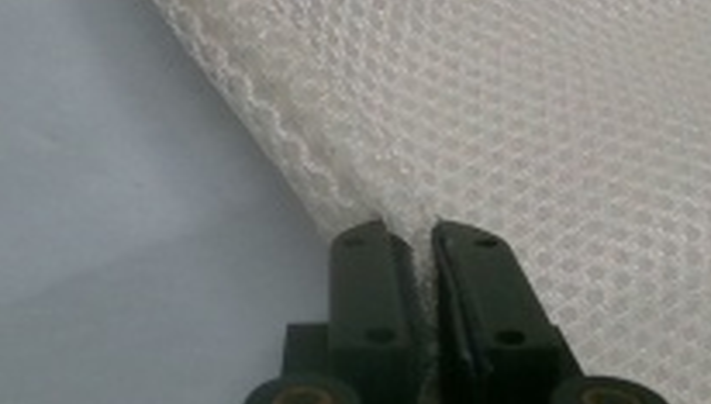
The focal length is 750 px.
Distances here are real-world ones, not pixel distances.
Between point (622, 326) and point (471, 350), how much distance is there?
0.06 meters

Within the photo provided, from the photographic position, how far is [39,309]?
11.6 cm

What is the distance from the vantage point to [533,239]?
130 mm

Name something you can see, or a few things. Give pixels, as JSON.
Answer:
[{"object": "white mesh laundry bag", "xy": [685, 115]}]

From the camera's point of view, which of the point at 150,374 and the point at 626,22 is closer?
the point at 150,374

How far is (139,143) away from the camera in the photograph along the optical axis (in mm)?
131

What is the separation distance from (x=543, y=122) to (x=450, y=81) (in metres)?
0.02

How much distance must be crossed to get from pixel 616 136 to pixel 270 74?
75mm

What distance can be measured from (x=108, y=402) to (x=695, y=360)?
0.10 meters

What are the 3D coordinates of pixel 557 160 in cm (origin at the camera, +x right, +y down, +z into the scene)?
(3.7, -0.8, 14.0)

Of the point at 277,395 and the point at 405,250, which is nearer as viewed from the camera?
the point at 277,395

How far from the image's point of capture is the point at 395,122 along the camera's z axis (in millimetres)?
132

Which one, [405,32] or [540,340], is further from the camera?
[405,32]

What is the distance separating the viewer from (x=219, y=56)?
111 mm

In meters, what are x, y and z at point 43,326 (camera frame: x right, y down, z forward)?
(-0.049, 0.019, 0.115)

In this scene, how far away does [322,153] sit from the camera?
0.353 feet

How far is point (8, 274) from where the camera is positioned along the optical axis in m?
0.12

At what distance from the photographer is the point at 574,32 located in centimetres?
15.9
